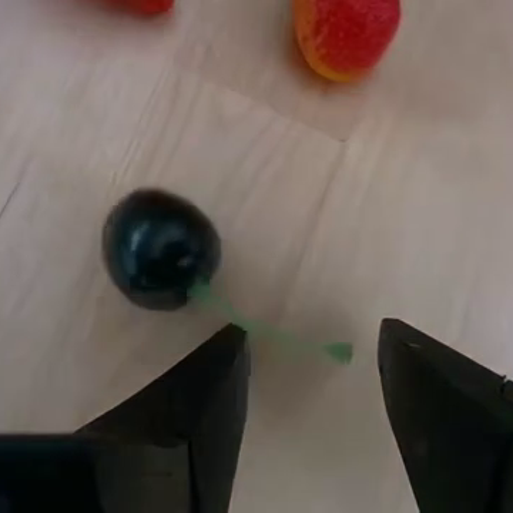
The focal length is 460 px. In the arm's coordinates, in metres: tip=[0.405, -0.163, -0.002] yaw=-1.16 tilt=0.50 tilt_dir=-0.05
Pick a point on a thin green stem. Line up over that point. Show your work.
Thin green stem: pixel (284, 339)
Spot straight below the gripper: (301, 341)
Error right in the image ≈ -0.004 m
Error up in the image ≈ 0.000 m
Image right, in the arm's axes = (cos(yaw), sin(yaw)) = (cos(-1.16), sin(-1.16)) = (0.399, -0.917)
Image up, in the arm's axes = (-sin(yaw), cos(yaw)) = (0.917, 0.399)
Move = error right × image right + error up × image up = -0.004 × (0.399, -0.917) + 0.000 × (0.917, 0.399) = (-0.002, 0.004) m
Goal = tip + move = (0.405, -0.163) + (-0.002, 0.004) = (0.403, -0.159) m
Length of the move = √((-0.002)² + 0.004²) = 0.004 m
Lined up before the move (within 0.02 m)? 0.004 < 0.02, so yes
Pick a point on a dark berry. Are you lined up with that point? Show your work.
Dark berry: pixel (161, 250)
Spot straight below the gripper: (301, 341)
Error right in the image ≈ -0.033 m
Error up in the image ≈ 0.020 m
Image right, in the arm's axes = (cos(yaw), sin(yaw)) = (cos(-1.16), sin(-1.16)) = (0.399, -0.917)
Image up, in the arm's axes = (-sin(yaw), cos(yaw)) = (0.917, 0.399)
Move = error right × image right + error up × image up = -0.033 × (0.399, -0.917) + 0.020 × (0.917, 0.399) = (0.005, 0.038) m
Goal = tip + move = (0.405, -0.163) + (0.005, 0.038) = (0.410, -0.125) m
Length of the move = √(0.005² + 0.038²) = 0.038 m
Lined up (within 0.02 m)? 0.038 ≥ 0.02, so no
